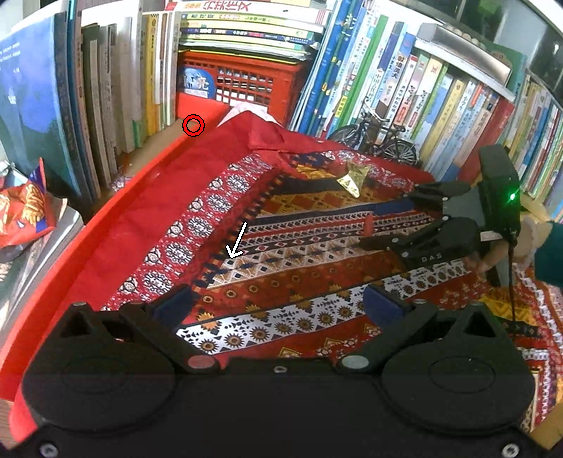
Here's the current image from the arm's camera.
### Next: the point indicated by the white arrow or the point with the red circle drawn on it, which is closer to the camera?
point indicated by the white arrow

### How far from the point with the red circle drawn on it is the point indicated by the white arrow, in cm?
28.8

